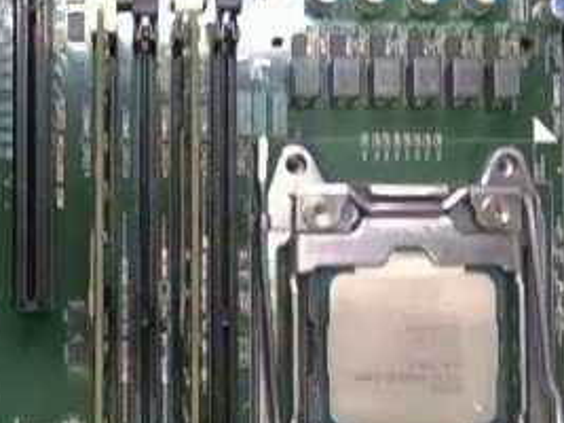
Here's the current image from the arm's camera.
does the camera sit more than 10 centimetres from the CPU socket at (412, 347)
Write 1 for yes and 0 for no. 1
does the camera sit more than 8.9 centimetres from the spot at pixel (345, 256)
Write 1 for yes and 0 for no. 1
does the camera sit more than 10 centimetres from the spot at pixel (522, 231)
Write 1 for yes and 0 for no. 1
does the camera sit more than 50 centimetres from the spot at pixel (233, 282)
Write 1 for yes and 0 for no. 0
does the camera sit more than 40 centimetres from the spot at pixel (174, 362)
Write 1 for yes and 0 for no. 0
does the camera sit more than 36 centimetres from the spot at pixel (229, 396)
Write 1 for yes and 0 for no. 0
